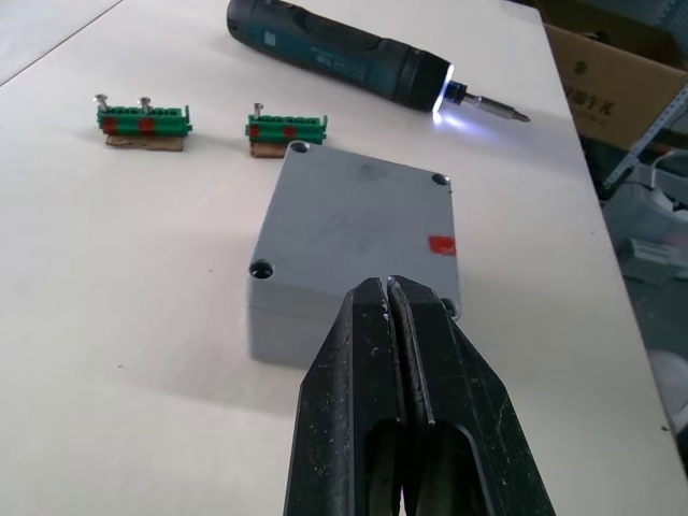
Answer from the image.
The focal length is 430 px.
**Which lies at the greater depth: the spot at 452,370 or the spot at 177,404?**
spot at 177,404

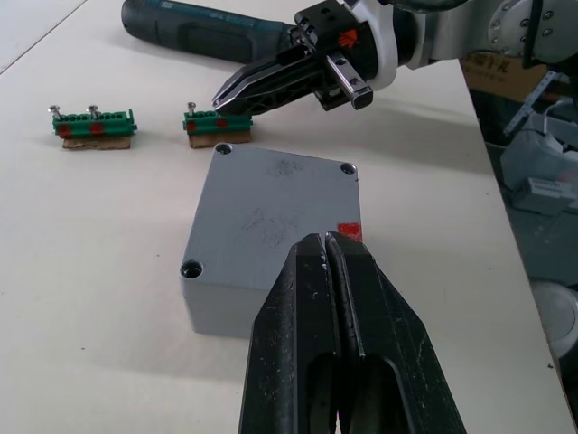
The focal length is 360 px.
**Which lies at the greater depth: the spot at 28,239 or the spot at 502,29?**
spot at 502,29

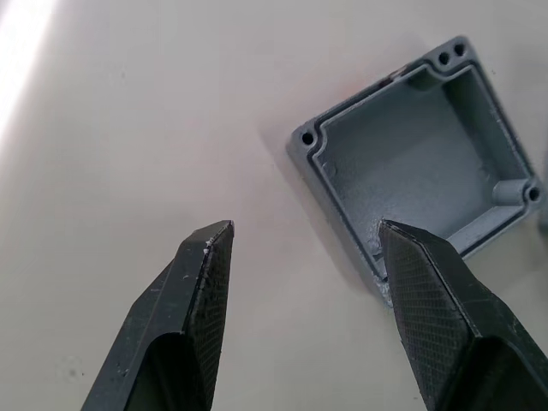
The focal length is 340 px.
**Which lies at the greater depth: the spot at 199,201 or the spot at 397,230?**
spot at 199,201

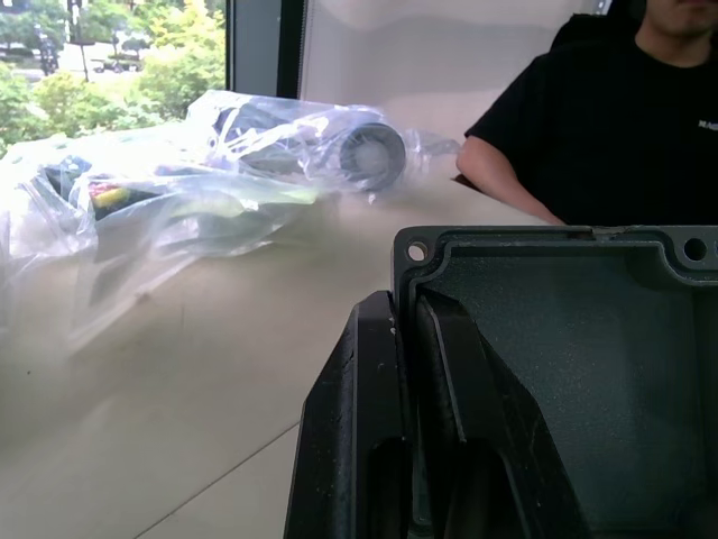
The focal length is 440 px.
**Which lies at the greater depth: the spot at 190,308 or the spot at 534,263?**
spot at 190,308

